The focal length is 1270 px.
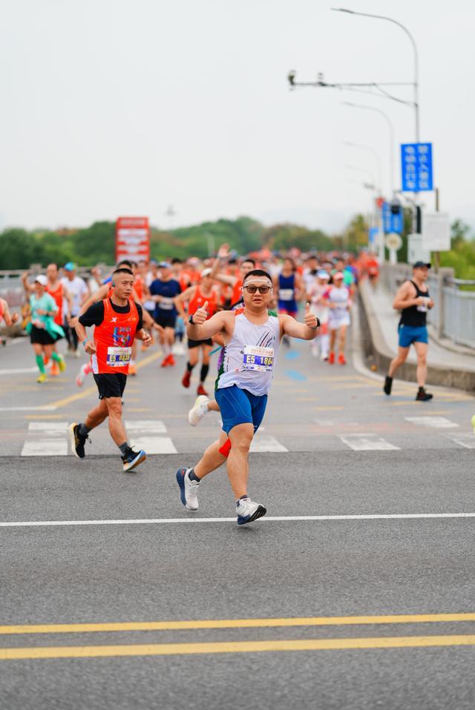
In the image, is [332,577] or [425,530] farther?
[425,530]

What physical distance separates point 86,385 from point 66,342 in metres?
12.1

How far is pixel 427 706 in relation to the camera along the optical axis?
4.63 m

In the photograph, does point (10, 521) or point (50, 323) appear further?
point (50, 323)

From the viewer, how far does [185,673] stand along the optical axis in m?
5.02

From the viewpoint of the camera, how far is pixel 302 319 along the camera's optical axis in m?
40.4

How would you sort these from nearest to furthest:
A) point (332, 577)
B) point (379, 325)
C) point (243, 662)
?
point (243, 662) < point (332, 577) < point (379, 325)

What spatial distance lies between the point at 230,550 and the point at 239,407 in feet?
3.99

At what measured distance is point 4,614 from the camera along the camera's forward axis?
19.5 ft

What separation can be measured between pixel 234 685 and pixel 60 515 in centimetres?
388

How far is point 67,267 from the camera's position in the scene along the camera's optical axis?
25766 mm

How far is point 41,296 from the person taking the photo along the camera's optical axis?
2064 centimetres

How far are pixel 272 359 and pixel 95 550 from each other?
1841 millimetres

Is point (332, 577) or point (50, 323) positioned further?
point (50, 323)

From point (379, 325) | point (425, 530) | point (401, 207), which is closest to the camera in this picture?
point (425, 530)

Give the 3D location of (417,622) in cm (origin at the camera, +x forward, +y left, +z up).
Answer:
(577, -82, -121)

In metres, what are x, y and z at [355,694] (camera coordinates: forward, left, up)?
(4.76, -0.44, -1.27)

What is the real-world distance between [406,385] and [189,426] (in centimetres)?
618

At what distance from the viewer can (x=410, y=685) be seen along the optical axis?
15.9 ft

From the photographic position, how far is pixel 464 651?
17.4ft

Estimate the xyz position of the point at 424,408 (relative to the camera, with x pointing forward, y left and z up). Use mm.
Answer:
(15930, -2338, -674)

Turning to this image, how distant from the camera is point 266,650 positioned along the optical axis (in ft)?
17.5

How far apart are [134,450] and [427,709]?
249 inches
